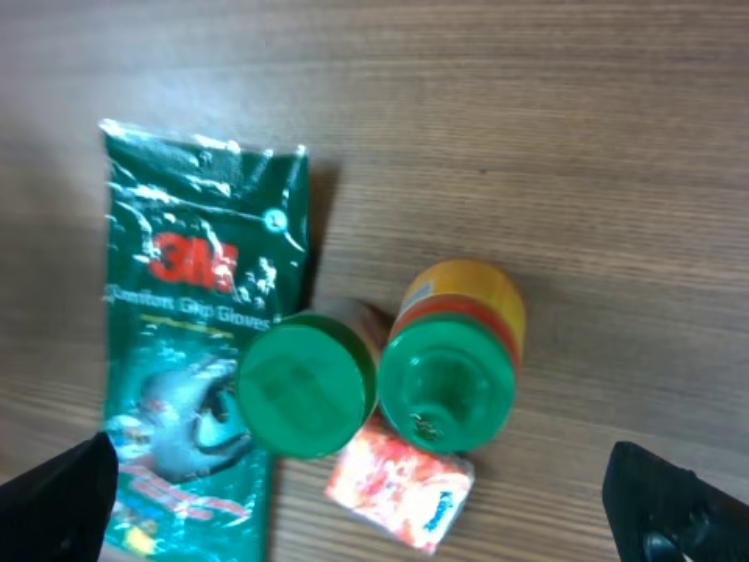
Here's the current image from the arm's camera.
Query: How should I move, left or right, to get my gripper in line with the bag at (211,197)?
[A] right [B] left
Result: B
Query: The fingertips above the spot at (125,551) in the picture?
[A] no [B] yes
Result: B
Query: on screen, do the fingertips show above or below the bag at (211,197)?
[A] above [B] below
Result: B
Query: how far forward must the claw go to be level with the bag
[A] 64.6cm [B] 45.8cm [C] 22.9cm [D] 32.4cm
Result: C
